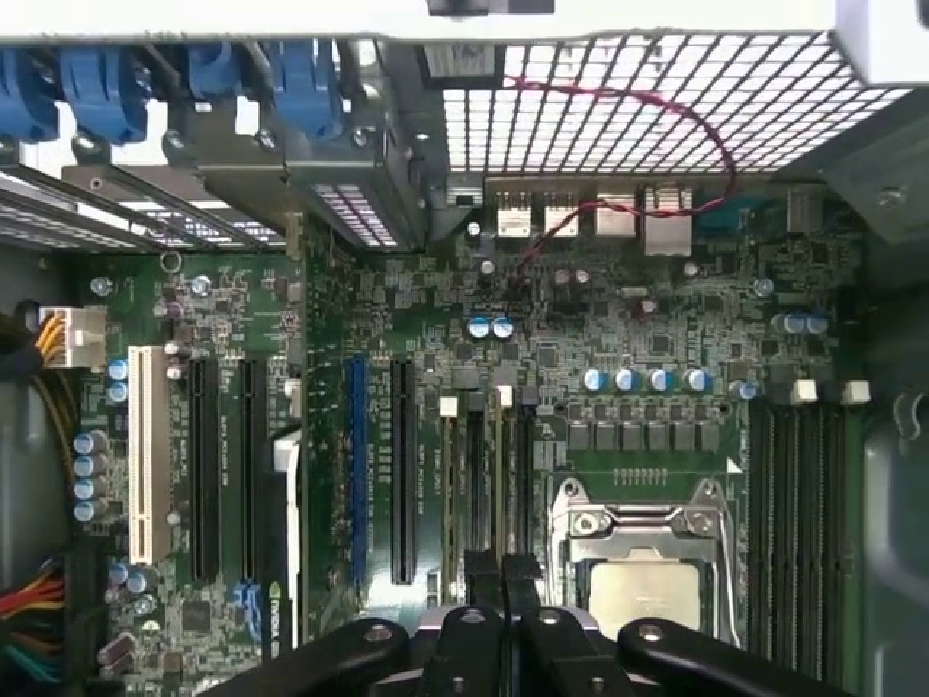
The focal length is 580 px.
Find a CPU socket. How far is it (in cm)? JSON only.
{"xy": [639, 581], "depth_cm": 22.7}
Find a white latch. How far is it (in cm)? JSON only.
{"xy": [504, 395], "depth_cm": 21.7}
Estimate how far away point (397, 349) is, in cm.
23.5
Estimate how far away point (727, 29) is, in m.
0.08
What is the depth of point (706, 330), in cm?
23.3
